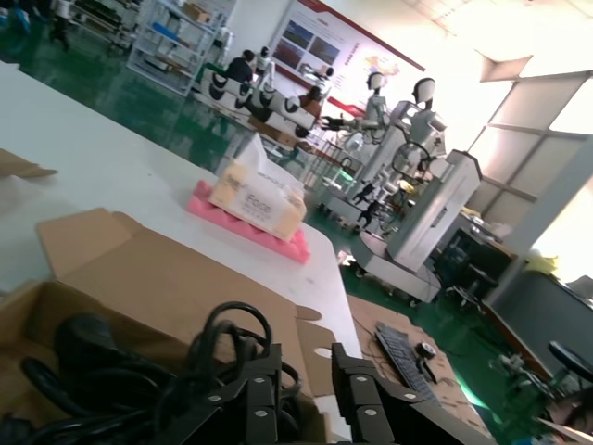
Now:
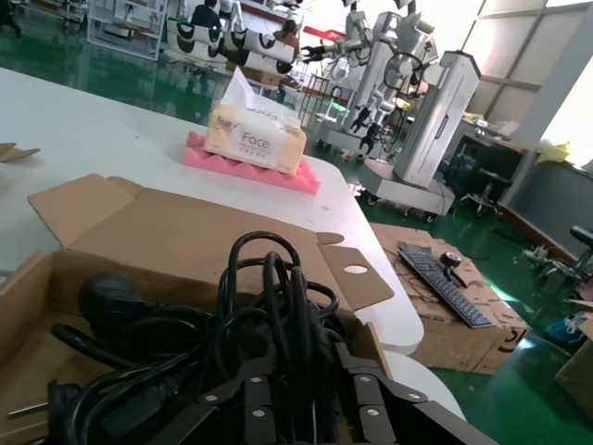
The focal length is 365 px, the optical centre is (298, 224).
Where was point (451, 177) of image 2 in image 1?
[441, 266]
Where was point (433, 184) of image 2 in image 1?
[421, 270]
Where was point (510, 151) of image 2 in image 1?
[501, 253]
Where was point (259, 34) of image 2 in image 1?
[286, 99]
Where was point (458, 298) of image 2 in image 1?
[426, 392]
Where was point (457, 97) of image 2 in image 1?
[457, 193]
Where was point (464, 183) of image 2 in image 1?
[452, 274]
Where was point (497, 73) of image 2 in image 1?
[498, 178]
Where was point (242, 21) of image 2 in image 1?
[273, 80]
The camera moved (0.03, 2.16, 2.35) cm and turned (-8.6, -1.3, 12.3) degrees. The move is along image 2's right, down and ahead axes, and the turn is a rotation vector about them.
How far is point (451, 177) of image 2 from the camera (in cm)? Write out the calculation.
Match in image 1: (441, 266)
Lens distortion: small
With the camera's turn undone = (441, 266) rotated by (8.6, 1.3, -12.3) degrees = (450, 179)
Shift in y = 179 - 177 = 2 px, too small to triangulate
Depth ~ 388.5 cm
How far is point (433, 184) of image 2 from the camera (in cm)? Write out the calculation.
Match in image 1: (421, 270)
Lens distortion: small
With the camera's turn undone = (421, 270) rotated by (8.6, 1.3, -12.3) degrees = (431, 187)
Shift in y = 187 - 184 = 3 px, too small to triangulate
Depth ~ 278.0 cm
